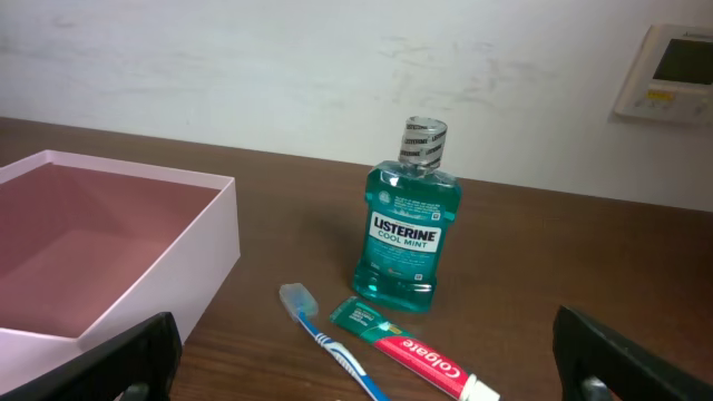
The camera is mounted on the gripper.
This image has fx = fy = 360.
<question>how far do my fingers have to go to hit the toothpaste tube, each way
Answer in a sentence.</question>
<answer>You'd move 35 millimetres right, 148 millimetres down and 135 millimetres forward.</answer>
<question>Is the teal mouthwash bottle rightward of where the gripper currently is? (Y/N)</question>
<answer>Y</answer>
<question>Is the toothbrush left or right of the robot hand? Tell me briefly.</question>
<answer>Confirmed: left.</answer>
